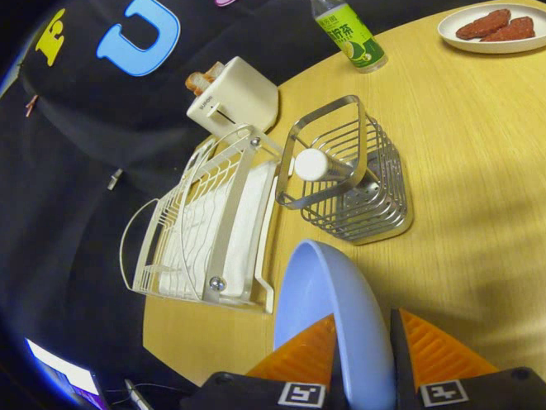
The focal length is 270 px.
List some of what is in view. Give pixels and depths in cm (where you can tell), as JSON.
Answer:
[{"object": "small white box-like appliance", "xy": [235, 100], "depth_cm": 48.0}, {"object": "green-labelled bottle", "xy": [348, 29], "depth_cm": 33.0}, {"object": "metal wire basket", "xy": [358, 186]}, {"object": "white wire dish rack", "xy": [210, 227]}, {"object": "spoon", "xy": [325, 166]}, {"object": "pale blue plate", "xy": [360, 322], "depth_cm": 9.9}]

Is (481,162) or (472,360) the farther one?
(481,162)

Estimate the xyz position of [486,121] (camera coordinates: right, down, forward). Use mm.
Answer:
(207, -103, 198)

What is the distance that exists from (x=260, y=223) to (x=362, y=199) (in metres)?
0.201

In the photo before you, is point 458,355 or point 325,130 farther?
point 325,130

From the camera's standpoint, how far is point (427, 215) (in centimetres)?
21.2

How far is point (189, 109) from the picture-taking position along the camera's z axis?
0.505 metres

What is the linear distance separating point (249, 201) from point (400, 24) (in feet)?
2.008

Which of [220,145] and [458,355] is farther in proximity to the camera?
[220,145]

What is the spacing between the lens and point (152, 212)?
1159mm

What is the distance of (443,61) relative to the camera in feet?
0.931

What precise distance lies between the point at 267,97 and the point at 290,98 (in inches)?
2.63

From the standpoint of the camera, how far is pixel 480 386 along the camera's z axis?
45 millimetres

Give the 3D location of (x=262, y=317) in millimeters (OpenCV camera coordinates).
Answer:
(-25, 164, 326)

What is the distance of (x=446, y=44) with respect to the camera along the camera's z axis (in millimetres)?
295

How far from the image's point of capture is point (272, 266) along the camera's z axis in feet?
1.144

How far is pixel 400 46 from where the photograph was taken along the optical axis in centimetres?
38.2

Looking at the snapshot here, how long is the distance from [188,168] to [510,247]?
85.4 centimetres
